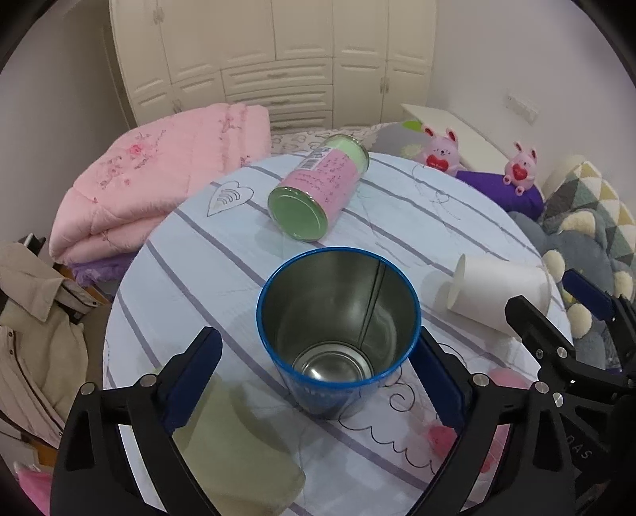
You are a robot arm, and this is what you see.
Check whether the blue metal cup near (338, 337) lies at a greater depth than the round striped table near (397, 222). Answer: no
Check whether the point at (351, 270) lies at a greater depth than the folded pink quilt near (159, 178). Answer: no
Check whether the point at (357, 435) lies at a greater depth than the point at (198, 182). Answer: no
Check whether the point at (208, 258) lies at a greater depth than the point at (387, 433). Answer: yes
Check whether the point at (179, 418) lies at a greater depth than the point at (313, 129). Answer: no
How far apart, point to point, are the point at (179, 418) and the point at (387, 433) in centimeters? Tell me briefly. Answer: I get 14.8 cm.
